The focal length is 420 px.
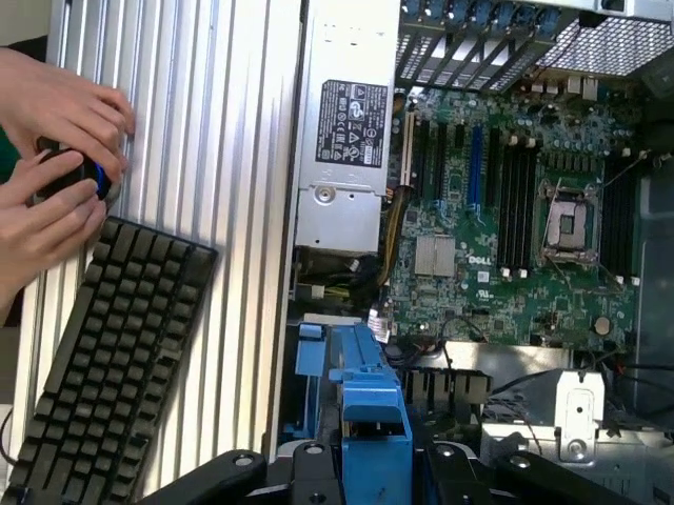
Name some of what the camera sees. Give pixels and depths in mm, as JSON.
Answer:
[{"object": "black keyboard", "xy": [110, 358], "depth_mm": 428}]

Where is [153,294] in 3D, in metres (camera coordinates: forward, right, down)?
(0.435, -0.193, 0.039)

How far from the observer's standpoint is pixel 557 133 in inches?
18.96

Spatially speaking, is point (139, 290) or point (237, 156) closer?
point (139, 290)

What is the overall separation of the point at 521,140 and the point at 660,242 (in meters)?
0.193

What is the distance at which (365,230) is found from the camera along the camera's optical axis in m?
0.314

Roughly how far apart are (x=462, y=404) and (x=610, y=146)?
352 millimetres

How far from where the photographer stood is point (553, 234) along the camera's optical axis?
1.559 ft

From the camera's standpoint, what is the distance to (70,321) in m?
0.428

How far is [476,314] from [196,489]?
41.4cm

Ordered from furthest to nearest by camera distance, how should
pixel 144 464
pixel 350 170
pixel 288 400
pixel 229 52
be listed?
pixel 229 52
pixel 144 464
pixel 288 400
pixel 350 170

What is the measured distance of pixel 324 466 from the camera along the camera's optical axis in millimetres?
103

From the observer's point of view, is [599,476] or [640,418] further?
[640,418]

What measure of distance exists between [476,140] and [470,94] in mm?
58

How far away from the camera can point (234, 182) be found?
479 millimetres

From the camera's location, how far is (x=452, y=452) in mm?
110

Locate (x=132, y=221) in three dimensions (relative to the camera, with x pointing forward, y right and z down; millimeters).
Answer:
(466, -231, -41)

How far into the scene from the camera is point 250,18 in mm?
479
